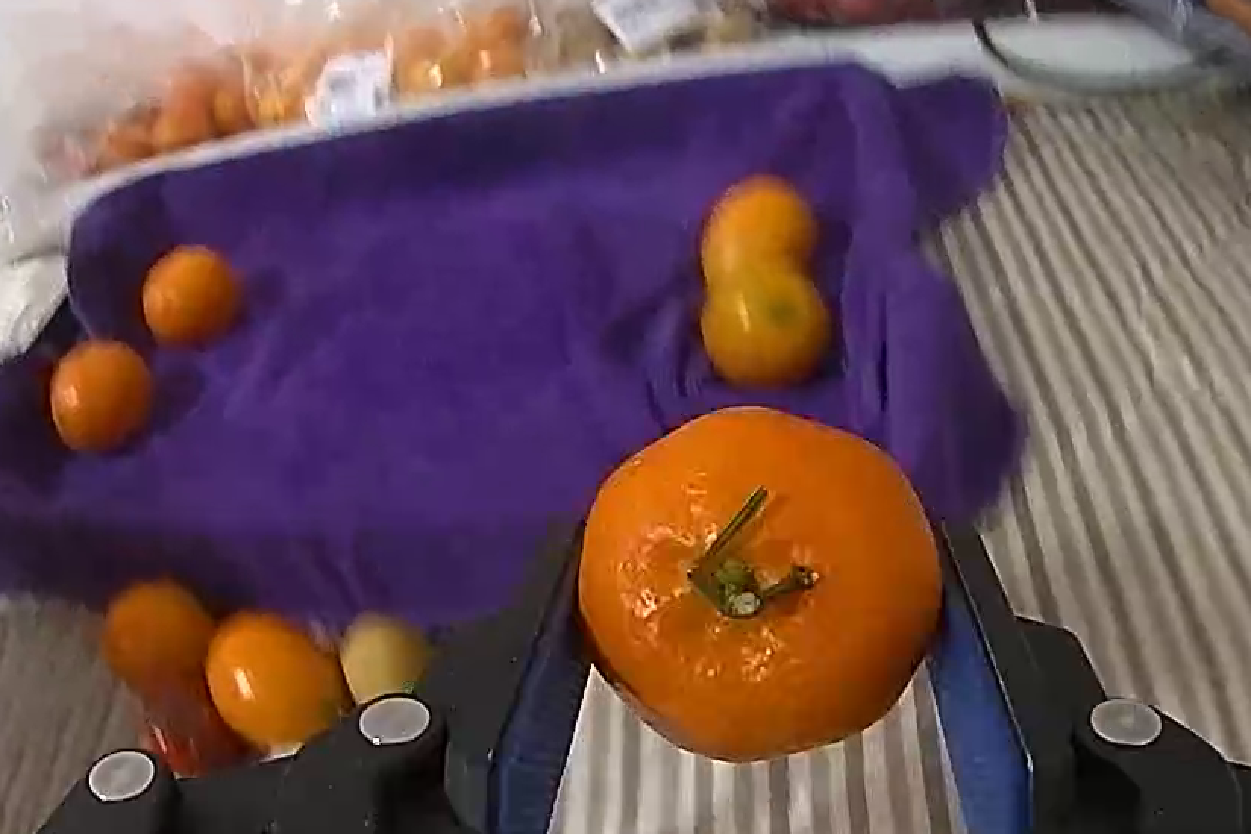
### Tell me whether the large orange mandarin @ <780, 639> is left or right of the towel @ <467, 323> in the image.
right

### Depth check: is the towel @ <467, 323> closer to or farther from the camera than the large orange mandarin is? Answer closer or farther.
farther

### To bring the large orange mandarin over to the towel @ <467, 323>, does the robot need to move it down or up in the image?
up

### is the large orange mandarin less than 67 millimeters across
yes

